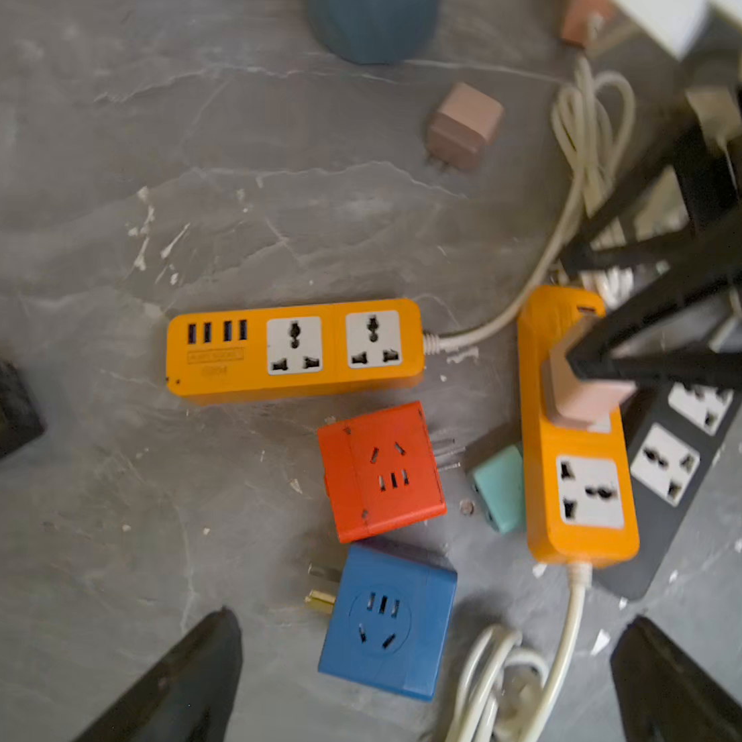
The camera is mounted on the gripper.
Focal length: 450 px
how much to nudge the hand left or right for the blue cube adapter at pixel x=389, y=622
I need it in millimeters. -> For the blue cube adapter at pixel x=389, y=622: 15 millimeters left.
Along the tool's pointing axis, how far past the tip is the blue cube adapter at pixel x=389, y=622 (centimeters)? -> Estimated 9 centimeters.
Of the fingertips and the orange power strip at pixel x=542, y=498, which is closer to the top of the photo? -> The orange power strip at pixel x=542, y=498 is closer to the top edge than the fingertips.
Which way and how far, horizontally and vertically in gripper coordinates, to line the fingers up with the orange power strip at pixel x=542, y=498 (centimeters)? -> The alignment correction needed for the orange power strip at pixel x=542, y=498 in the tool frame is 6 centimeters right and 6 centimeters down.
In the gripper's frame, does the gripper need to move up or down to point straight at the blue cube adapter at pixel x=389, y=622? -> In gripper coordinates, the vertical direction toward the blue cube adapter at pixel x=389, y=622 is down.
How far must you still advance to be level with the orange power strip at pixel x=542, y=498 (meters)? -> Estimated 0.11 meters.
